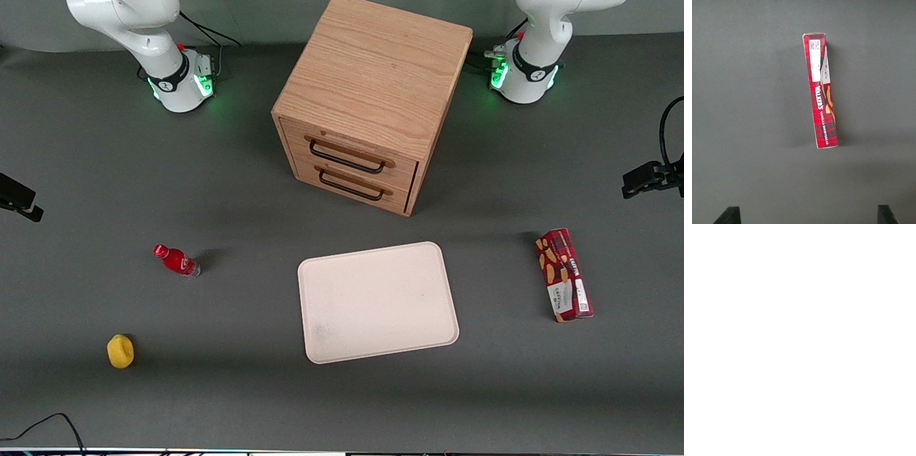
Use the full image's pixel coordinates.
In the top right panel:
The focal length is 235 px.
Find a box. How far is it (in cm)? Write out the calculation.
Pixel: (821, 91)
Opposite edges: (813, 33), (827, 147)
Apparent size = √((827 - 813)² + (147 - 33)²) = 115 px
True size ≈ 20.8 cm
Depth = focal length × true size / apparent size = 235 × 20.8 / 115 = 42.5 cm
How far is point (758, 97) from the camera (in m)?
0.536
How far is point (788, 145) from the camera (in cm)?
56.0
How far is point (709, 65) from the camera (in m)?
0.521
